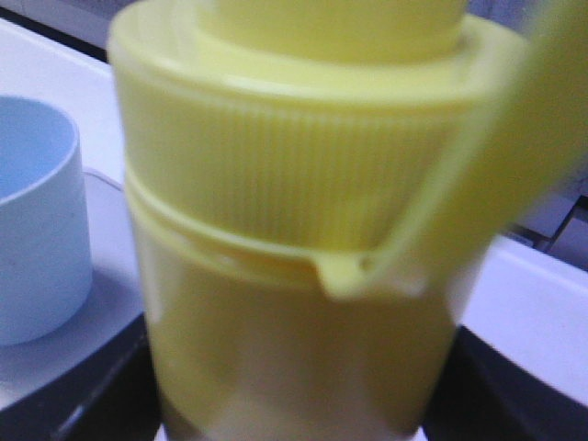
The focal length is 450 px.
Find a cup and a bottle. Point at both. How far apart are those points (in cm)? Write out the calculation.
Cup: at (37, 231), depth ≈ 15.3 cm
Bottle: at (294, 231), depth ≈ 5.7 cm
Offset in the image plane ≈ 8.6 cm
Depth offset = 15.3 - 5.7 = 9.6 cm
Total distance = √(offset in the image plane² + depth offset²) = √(8.6² + 9.6²) = 12.9 cm
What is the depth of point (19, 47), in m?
0.473
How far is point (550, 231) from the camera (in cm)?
32.6
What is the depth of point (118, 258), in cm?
23.2
